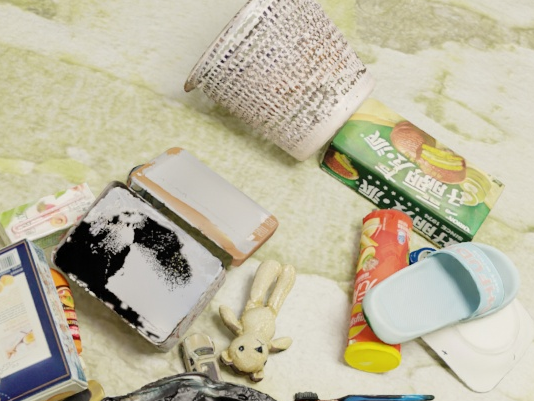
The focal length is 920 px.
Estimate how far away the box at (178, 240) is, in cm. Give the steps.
Edges: (221, 177), (106, 308)
True span parallel to the image plane ≈ 21.4 cm
Span in pixels = sqrt((221 - 106)^2 + (308 - 177)^2) = 174 px
Distance = focal length * true span / span in pixels = 920 * 21.4 / 174 = 113.1 cm
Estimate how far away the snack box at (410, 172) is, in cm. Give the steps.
Edges: (338, 130), (481, 226)
True span parallel to the image plane ≈ 24.3 cm
Span in pixels = sqrt((481 - 338)^2 + (226 - 130)^2) = 172 px
Distance = focal length * true span / span in pixels = 920 * 24.3 / 172 = 130.0 cm
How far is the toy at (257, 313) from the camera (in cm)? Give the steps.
Edges: (264, 261), (257, 382)
True span parallel to the image plane ≈ 15.1 cm
Span in pixels = sqrt((264 - 257)^2 + (382 - 261)^2) = 121 px
Distance = focal length * true span / span in pixels = 920 * 15.1 / 121 = 114.8 cm
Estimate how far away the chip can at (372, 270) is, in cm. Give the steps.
Edges: (384, 209), (371, 372)
True span parallel to the image plane ≈ 21.3 cm
Span in pixels = sqrt((384 - 371)^2 + (372 - 209)^2) = 164 px
Distance = focal length * true span / span in pixels = 920 * 21.3 / 164 = 119.5 cm
